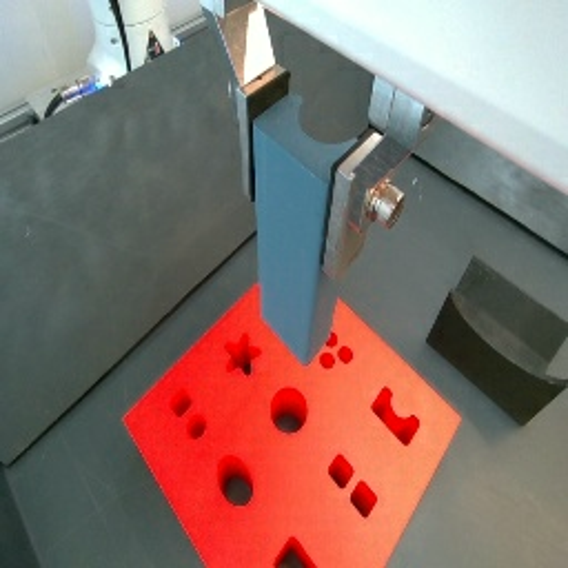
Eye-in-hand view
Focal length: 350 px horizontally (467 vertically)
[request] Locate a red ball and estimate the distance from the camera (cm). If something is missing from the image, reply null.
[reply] null
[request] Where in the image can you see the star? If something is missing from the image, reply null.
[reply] 240,353
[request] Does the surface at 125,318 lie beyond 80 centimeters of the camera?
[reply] Nope.
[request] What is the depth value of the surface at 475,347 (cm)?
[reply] 37.3 centimeters.
